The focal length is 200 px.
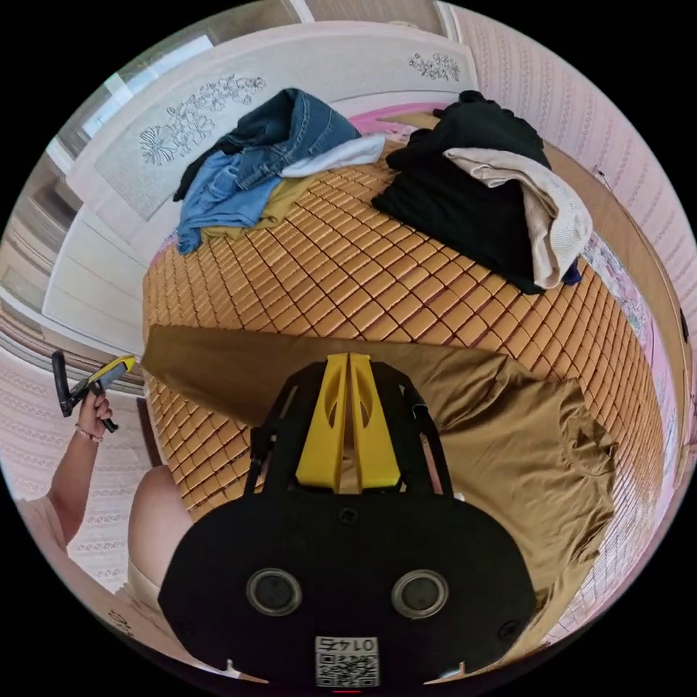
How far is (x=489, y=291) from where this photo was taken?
7.75 inches

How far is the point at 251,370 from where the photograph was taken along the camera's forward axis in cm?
23.2

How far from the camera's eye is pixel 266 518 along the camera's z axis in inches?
1.65

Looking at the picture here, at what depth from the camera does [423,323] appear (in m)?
0.20

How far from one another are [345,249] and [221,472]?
337 mm

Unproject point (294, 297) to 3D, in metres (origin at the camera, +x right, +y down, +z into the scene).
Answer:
(-0.069, -0.075, 0.248)

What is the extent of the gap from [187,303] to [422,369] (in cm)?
40.4

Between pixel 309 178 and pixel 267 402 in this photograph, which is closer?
pixel 267 402

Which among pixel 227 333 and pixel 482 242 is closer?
pixel 482 242

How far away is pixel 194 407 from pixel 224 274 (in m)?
0.22

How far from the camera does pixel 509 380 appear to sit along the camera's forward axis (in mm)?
168

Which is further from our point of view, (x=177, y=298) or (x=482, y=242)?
(x=177, y=298)

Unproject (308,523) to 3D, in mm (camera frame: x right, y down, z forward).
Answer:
(-10, 43, 42)

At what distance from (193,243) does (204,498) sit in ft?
1.53

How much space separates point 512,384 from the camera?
0.543 ft

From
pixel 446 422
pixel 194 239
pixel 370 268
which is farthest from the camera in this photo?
pixel 194 239

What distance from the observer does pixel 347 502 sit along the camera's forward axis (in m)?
0.05

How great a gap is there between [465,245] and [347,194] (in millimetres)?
220

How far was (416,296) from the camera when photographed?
8.46 inches

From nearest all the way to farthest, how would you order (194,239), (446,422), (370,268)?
1. (446,422)
2. (370,268)
3. (194,239)

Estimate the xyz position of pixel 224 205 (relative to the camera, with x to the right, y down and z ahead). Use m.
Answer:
(-0.216, -0.263, 0.258)

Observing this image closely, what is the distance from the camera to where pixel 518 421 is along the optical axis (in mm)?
156

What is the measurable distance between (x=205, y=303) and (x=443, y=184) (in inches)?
16.10
